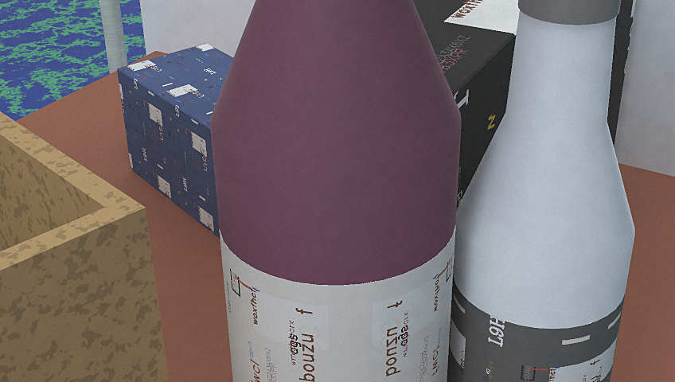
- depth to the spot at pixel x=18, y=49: 252 cm
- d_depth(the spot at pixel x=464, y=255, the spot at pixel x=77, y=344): 4 cm
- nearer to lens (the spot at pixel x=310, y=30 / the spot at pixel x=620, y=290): the spot at pixel x=310, y=30
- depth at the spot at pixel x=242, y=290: 29 cm
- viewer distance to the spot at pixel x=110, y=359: 29 cm
